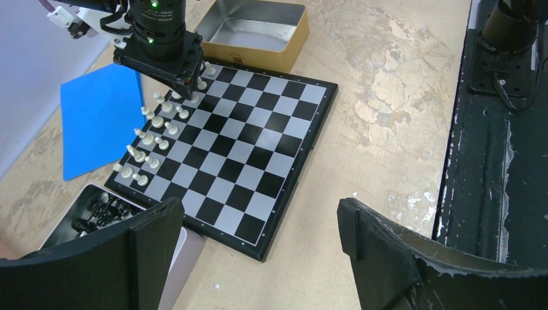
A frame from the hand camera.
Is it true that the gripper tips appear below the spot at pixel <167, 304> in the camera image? No.
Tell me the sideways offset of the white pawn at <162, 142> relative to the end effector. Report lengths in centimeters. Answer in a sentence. Taken left-right from the claw, the white pawn at <162, 142> is located 17.5 centimeters left.
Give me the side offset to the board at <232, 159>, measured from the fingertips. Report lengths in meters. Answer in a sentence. The lateral shift required before the jaws line up with the board at <232, 159> is 0.057 meters left.
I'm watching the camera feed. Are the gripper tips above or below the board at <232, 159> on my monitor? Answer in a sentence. In the image, the gripper tips are below the board at <232, 159>.
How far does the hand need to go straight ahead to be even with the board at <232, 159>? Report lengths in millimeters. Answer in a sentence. Measured along the approach axis, the fingertips are short of the board at <232, 159> by 188 millimeters.
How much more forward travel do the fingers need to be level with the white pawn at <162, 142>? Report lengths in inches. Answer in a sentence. For the fingertips to be even with the white pawn at <162, 142>, the arm must advance 9.1 inches.
